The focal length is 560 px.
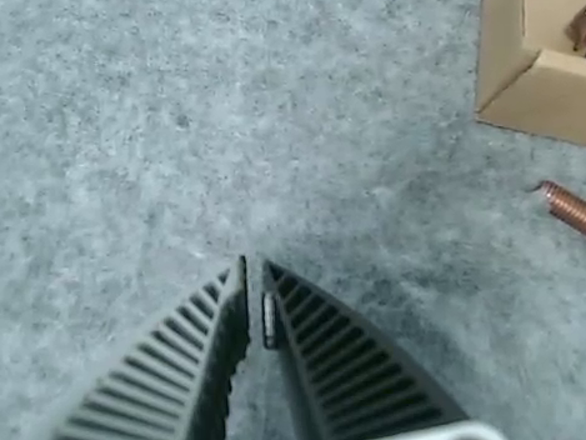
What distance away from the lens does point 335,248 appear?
0.538ft

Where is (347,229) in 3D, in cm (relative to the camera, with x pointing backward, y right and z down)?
(-16.6, 1.6, 0.3)

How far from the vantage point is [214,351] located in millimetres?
102

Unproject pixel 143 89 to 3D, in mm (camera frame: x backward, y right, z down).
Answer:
(-177, -46, -41)

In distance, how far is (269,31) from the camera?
187 millimetres

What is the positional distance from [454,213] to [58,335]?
0.383ft

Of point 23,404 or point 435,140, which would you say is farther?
point 435,140

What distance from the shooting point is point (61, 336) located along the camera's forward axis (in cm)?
15.0

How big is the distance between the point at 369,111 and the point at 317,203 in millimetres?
36

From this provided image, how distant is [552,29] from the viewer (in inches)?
8.01

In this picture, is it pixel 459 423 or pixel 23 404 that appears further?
pixel 23 404

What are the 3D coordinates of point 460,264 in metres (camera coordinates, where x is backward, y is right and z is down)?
(-0.165, 0.050, 0.013)

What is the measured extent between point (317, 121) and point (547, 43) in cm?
9.3

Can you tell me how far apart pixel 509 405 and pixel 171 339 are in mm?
99

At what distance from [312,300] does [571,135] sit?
0.371 ft

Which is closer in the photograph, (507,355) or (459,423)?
(459,423)

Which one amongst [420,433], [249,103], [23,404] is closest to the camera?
[420,433]

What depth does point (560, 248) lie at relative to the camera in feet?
0.552

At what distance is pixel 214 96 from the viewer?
17.8cm

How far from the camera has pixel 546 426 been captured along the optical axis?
152mm

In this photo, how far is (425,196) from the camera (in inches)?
6.76

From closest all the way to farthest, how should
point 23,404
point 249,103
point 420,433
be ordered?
point 420,433, point 23,404, point 249,103

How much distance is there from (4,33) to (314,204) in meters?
0.111
